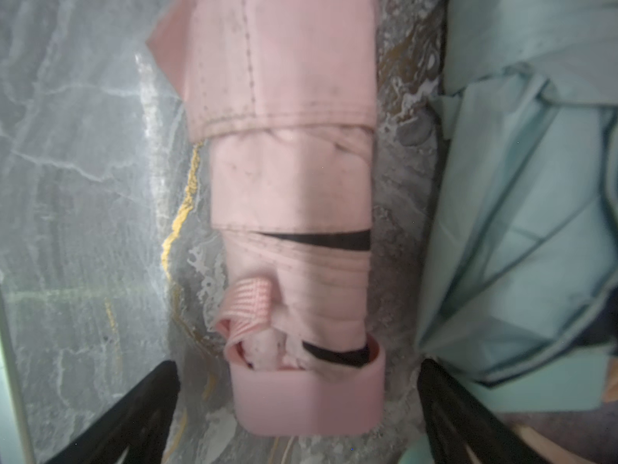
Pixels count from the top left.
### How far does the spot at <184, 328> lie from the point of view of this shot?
around 4.0 in

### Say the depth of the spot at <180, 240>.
around 3.8 in

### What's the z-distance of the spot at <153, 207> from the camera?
around 3.6 in

